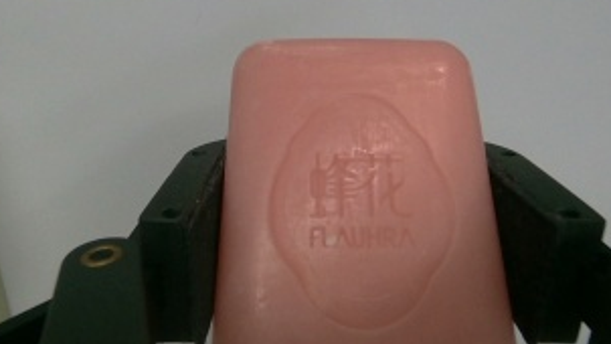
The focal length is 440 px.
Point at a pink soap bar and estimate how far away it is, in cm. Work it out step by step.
Location: (363, 229)
Edge pixels: (223, 215), (494, 215)
Span in pixels = 494 − 223 = 271 px
Actual span ≈ 4.5 cm
Depth = focal length × actual span ÷ span in pixels = 440 × 4.5 ÷ 271 = 7.3 cm
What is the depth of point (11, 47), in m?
0.21
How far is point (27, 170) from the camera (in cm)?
18.0
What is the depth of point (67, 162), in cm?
18.2
